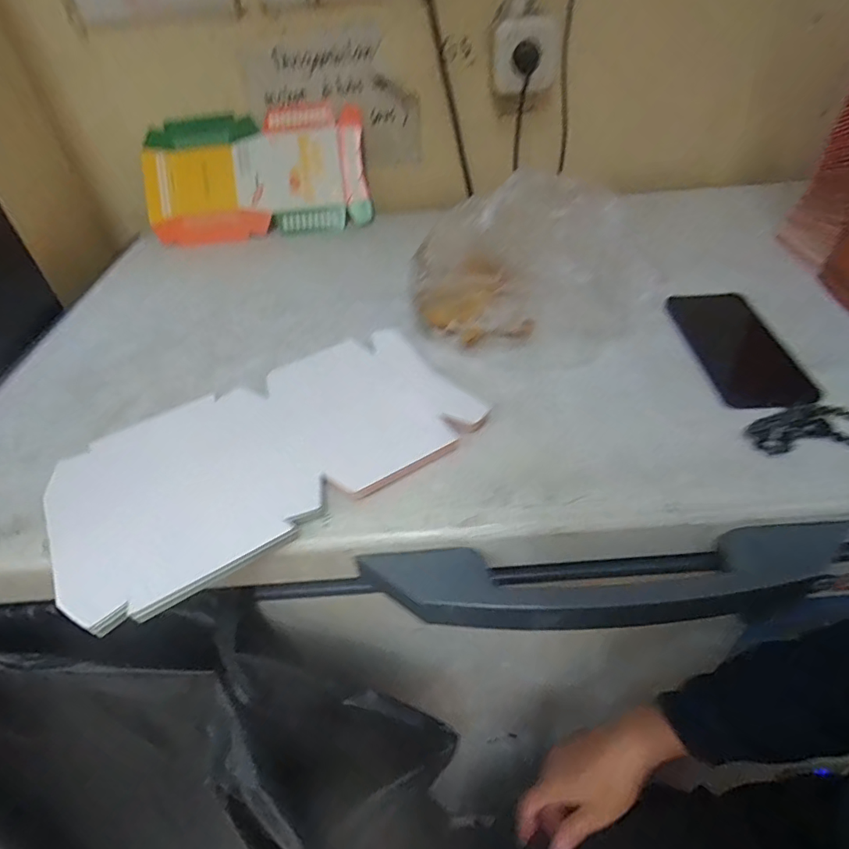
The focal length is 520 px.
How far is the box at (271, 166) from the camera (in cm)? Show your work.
Edge pixels: (143, 185), (363, 160)
True size across the view ~ 32.8 cm
Size in the image = sqrt((363 - 143)**2 + (185 - 160)**2) = 221 px
Distance from the camera = focal length * true size / size in the image = 520 * 32.8 / 221 = 77.2 cm
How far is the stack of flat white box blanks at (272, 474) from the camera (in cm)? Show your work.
Edge pixels: (55, 606), (462, 390)
True size across the view ~ 37.4 cm
Size in the image = sqrt((462 - 55)**2 + (606 - 390)**2) = 461 px
Distance from the camera = focal length * true size / size in the image = 520 * 37.4 / 461 = 42.2 cm
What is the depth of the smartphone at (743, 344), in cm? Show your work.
Edge pixels: (667, 299), (820, 398)
True size across the view ~ 17.3 cm
Size in the image = sqrt((820 - 667)**2 + (398 - 299)**2) = 182 px
Distance from the camera = focal length * true size / size in the image = 520 * 17.3 / 182 = 49.4 cm
